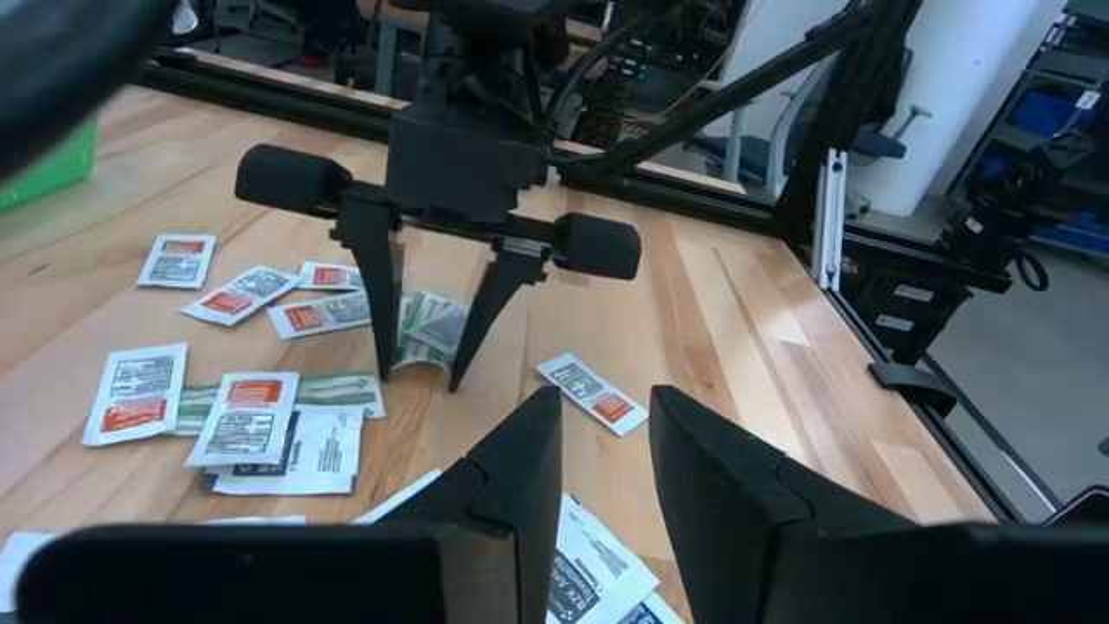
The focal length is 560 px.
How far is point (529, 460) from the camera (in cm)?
7.4
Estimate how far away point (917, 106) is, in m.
3.411
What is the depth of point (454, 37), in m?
0.241
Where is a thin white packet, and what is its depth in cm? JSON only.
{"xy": [132, 415], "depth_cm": 23.2}
